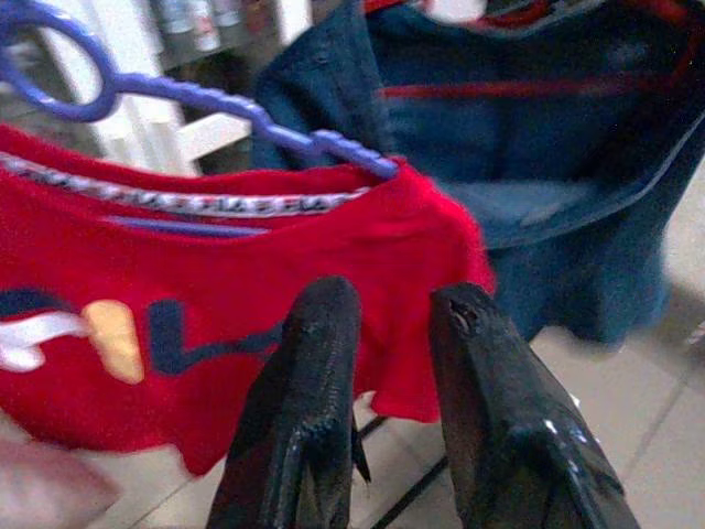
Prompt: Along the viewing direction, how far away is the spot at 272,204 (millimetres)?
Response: 200 millimetres

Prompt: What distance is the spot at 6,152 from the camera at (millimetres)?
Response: 191 millimetres

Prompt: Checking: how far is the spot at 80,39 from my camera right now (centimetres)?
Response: 15.3 centimetres

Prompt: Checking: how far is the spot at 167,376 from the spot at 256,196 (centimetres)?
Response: 15.9 centimetres

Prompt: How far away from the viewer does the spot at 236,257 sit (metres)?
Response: 0.215 metres

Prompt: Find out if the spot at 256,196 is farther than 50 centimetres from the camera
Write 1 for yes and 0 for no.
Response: 0

